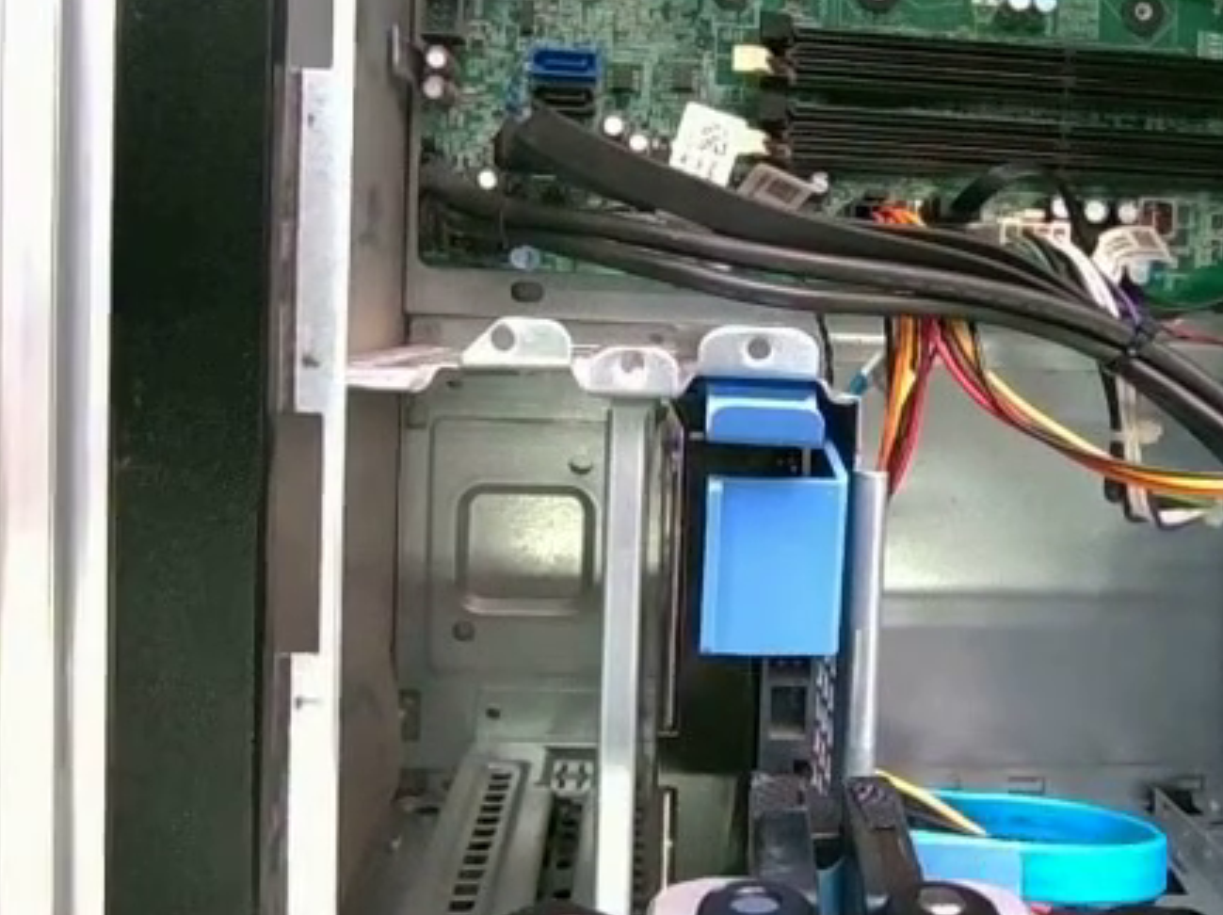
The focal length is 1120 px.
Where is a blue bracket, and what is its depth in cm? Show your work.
Pixel: (775, 529)
Edge pixels: (773, 657), (778, 386)
Span in the image = sqrt((778 - 773)^2 + (657 - 386)^2) = 271 px
Actual span ≈ 4.0 cm
Depth = focal length * actual span / span in the image = 1120 * 4.0 / 271 = 16.5 cm
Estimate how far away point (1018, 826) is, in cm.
20.7
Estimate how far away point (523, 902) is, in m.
0.23
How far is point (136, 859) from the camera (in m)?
0.14
